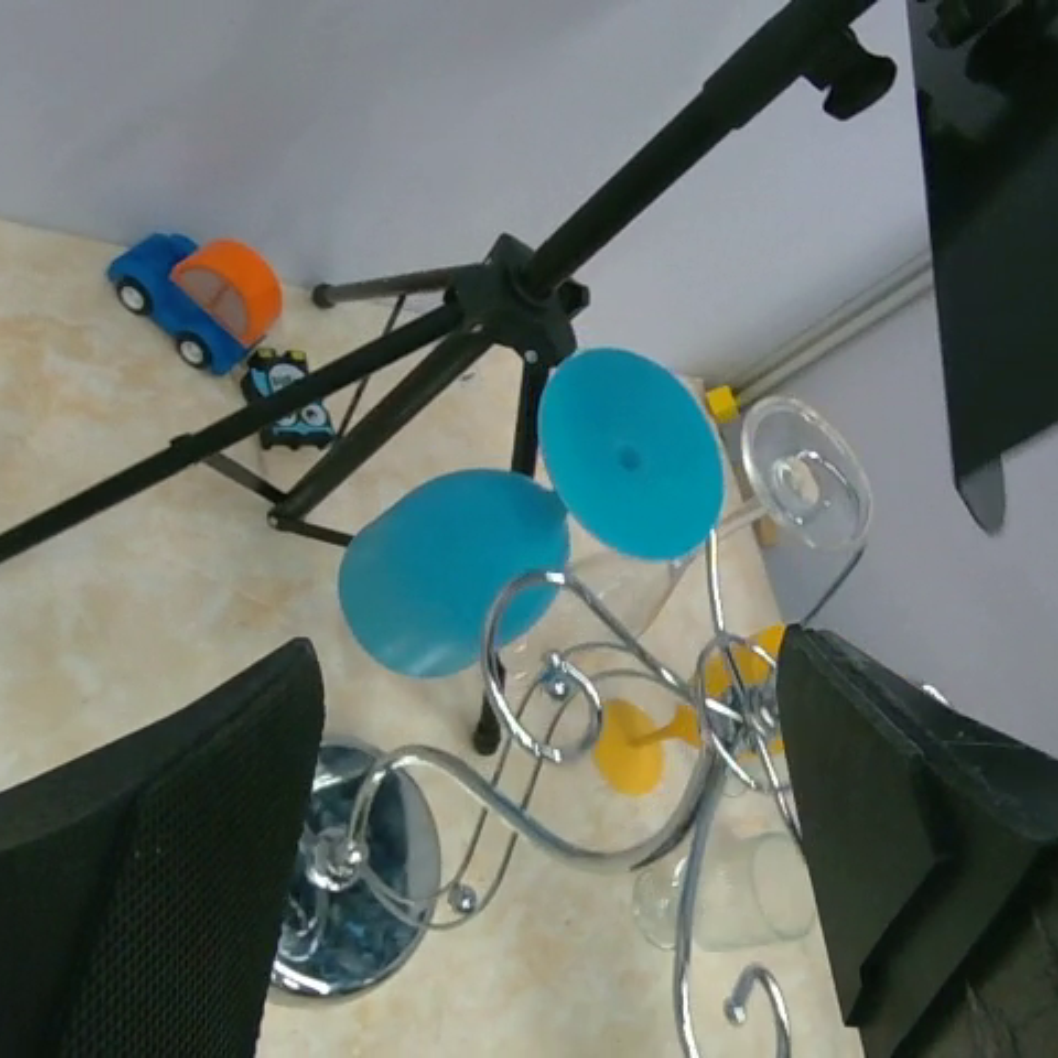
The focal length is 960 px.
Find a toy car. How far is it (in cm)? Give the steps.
Position in the image: (206, 287)
Edge pixels: (146, 238), (258, 341)
Size in pixels = √((258 − 146)² + (341 − 238)²) = 152 px
Actual size ≈ 9.9 cm
Depth = focal length × actual size ÷ size in pixels = 960 × 9.9 ÷ 152 = 62.5 cm
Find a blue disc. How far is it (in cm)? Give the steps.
Position in the image: (627, 435)
Edge pixels: (580, 352), (681, 553)
Size in pixels = √((681 − 580)² + (553 − 352)²) = 225 px
Actual size ≈ 7.4 cm
Depth = focal length × actual size ÷ size in pixels = 960 × 7.4 ÷ 225 = 31.6 cm
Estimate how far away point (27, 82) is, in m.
0.501
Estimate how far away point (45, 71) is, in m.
0.498
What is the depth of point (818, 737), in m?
0.127
